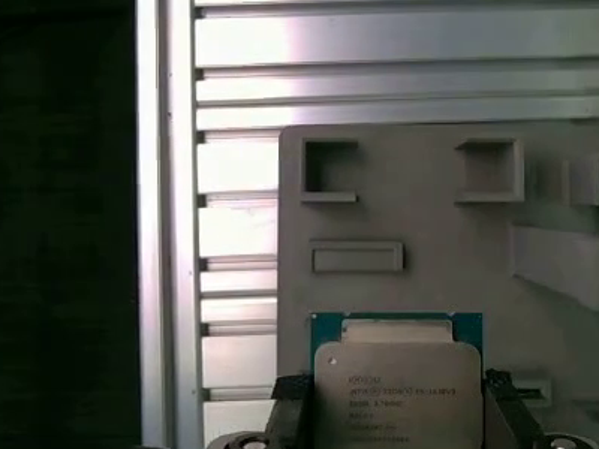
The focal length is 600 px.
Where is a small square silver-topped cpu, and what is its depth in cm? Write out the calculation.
Location: (397, 403)
Opposite edges: (316, 416), (481, 416)
Apparent span = 481 - 316 = 165 px
Actual span ≈ 4.1 cm
Depth = focal length × actual span / apparent span = 600 × 4.1 / 165 = 14.9 cm
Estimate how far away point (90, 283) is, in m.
1.188
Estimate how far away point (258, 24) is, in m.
0.378
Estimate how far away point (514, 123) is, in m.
0.377
